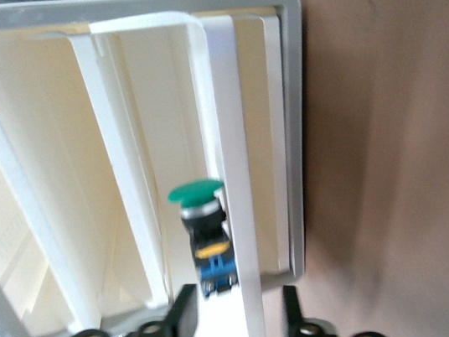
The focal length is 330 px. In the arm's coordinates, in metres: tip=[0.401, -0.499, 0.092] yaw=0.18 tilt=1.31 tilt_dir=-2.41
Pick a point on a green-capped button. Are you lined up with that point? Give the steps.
Green-capped button: at (194, 194)
Spot straight below the gripper: (403, 265)
Offset right in the picture ≈ -0.057 m
Offset up in the picture ≈ 0.039 m
Picture right, in the arm's axes = (cos(yaw), sin(yaw)) = (cos(0.18), sin(0.18)) = (0.984, 0.179)
Picture up, in the arm's axes = (-sin(yaw), cos(yaw)) = (-0.179, 0.984)
Move = offset right · picture right + offset up · picture up = -0.057 · (0.984, 0.179) + 0.039 · (-0.179, 0.984) = (-0.063, 0.028) m
Target = tip + move = (0.401, -0.499) + (-0.063, 0.028) = (0.338, -0.471) m
Length of the move = √((-0.063)² + 0.028²) = 0.069 m
Lined up (within 0.02 m)? 0.069 ≥ 0.02, so no
